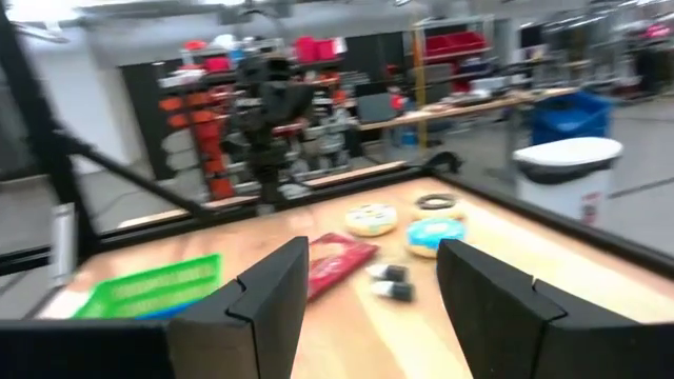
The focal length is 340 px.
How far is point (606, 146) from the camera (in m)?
1.572
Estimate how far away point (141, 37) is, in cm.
470.2
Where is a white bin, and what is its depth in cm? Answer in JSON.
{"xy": [565, 167], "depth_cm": 149.0}
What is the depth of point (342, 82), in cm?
244.7
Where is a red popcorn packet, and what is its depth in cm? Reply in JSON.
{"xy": [340, 253], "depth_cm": 48.9}
